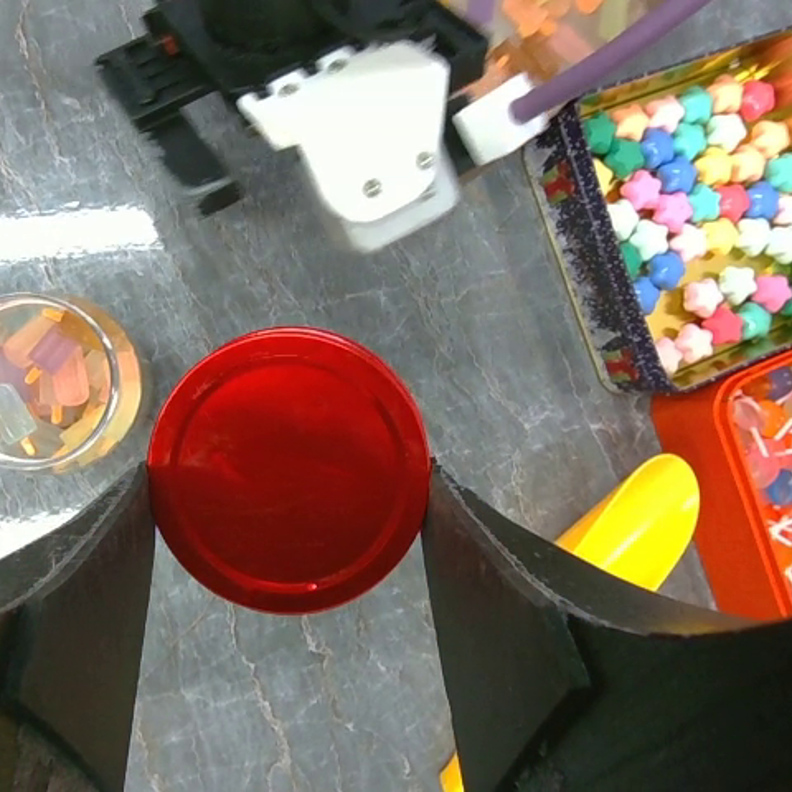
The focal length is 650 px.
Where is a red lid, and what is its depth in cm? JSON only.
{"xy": [291, 466], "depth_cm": 14.5}
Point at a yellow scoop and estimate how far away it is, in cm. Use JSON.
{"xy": [636, 535], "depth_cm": 34.3}
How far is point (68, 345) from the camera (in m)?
0.289
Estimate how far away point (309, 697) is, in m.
0.367
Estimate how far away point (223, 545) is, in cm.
14.7
